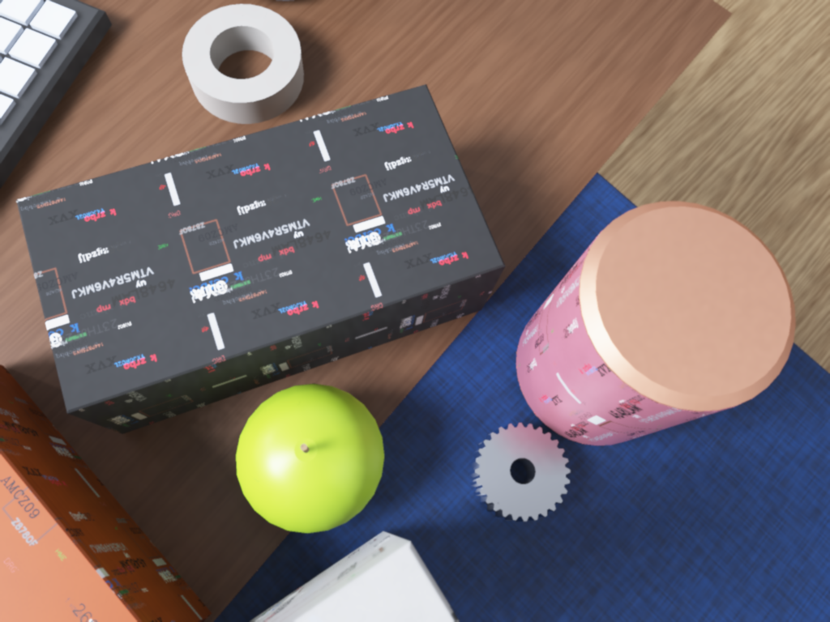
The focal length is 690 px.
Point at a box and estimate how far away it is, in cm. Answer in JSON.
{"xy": [256, 259], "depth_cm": 27.2}
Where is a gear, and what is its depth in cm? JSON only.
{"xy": [536, 467], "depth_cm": 30.0}
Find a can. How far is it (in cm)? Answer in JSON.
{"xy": [657, 326], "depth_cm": 22.5}
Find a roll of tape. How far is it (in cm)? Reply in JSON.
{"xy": [238, 36], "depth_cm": 36.0}
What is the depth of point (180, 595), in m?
0.271
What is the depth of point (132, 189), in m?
0.277
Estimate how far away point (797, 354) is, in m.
0.343
